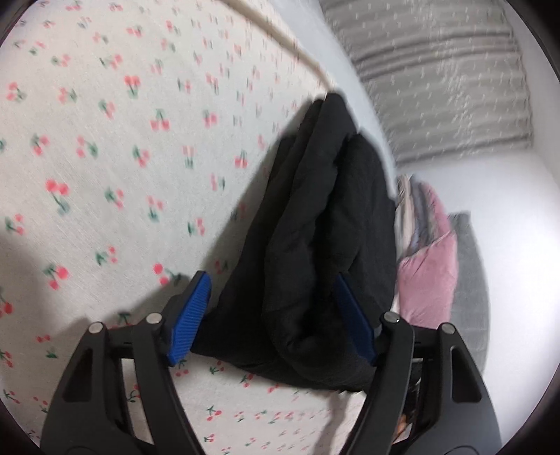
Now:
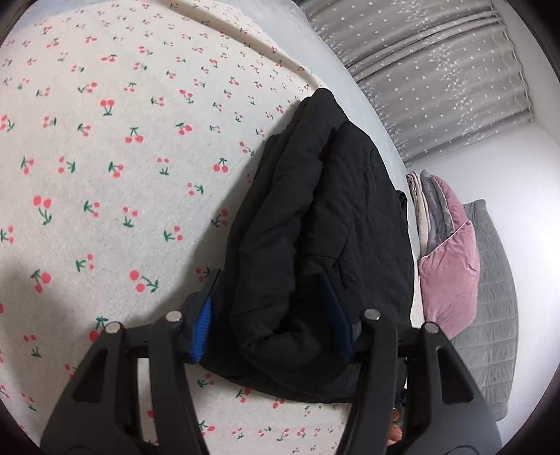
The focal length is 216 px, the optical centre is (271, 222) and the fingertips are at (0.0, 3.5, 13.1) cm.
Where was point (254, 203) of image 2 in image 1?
[276, 203]
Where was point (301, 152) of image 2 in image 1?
[320, 155]
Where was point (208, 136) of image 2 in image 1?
[230, 127]
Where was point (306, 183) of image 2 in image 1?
[324, 187]
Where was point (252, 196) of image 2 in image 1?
[272, 194]
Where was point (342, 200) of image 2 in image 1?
[356, 207]
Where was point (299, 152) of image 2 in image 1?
[318, 155]
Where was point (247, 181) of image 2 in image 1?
[264, 176]
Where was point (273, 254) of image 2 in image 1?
[297, 256]
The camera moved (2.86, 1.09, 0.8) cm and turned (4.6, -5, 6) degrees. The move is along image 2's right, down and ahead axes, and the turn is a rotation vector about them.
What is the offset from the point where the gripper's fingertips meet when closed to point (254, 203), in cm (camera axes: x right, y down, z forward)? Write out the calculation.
Match in image 1: (276, 203)
Lens distortion: small
Corrected for the turn = (276, 203) rotated by (-4.6, 5, -6) degrees = (294, 219)
Parallax in x = 294 − 254 = 40 px
Pixels from centre = 294 − 271 = 23 px
Depth = (focal length × move right − pixels from centre × move ahead) / parallax = (216 × 2.86 − 23 × 0.8) / 40 = (617.76 − 18.4) / 40 = 599.36 / 40 = 15.0 cm
Right of the camera = (x − centre x) × depth / focal length = (254 − 271) × 15.0 / 216 = -1.2 cm
Down from the camera = (y − centre y) × depth / focal length = (203 − 222) × 15.0 / 216 = -1.3 cm
Offset = (right, down, depth) − fingertips = (-1.2, -1.3, 15.0) − (0.0, 3.5, 13.1) = (-1.2, -4.8, 1.9) cm
Between the fingers? no
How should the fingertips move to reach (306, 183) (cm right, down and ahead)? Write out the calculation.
Match in image 1: (324, 187)
Lens distortion: small
Corrected for the turn = (324, 187) rotated by (-4.6, 5, -6) degrees = (341, 198)
Parallax in x = 341 − 306 = 35 px
Pixels from centre = 341 − 271 = 70 px
Depth = (focal length × move right − pixels from centre × move ahead) / parallax = (216 × 2.86 − 70 × 0.8) / 35 = (617.76 − 56) / 35 = 561.76 / 35 = 16.1 cm
Right of the camera = (x − centre x) × depth / focal length = (306 − 271) × 16.1 / 216 = 2.6 cm
Down from the camera = (y − centre y) × depth / focal length = (183 − 222) × 16.1 / 216 = -2.9 cm
Offset = (right, down, depth) − fingertips = (2.6, -2.9, 16.1) − (0.0, 3.5, 13.1) = (2.6, -6.4, 3.0) cm
Between the fingers? no
